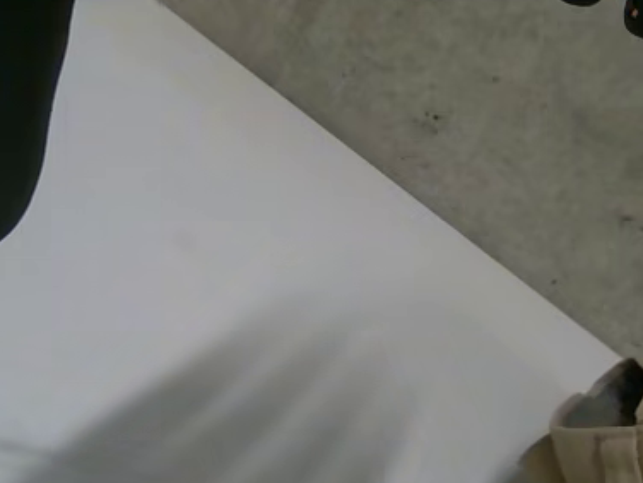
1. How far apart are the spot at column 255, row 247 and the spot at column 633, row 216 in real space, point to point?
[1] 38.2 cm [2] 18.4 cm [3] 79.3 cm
[1]
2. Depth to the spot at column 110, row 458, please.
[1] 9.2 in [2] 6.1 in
[1]
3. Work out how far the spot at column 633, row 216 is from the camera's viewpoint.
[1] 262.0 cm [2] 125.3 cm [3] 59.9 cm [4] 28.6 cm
[3]
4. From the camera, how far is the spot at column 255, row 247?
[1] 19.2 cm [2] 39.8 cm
[2]
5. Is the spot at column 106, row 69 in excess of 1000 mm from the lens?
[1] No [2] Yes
[1]
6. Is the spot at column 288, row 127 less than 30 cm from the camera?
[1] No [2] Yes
[1]
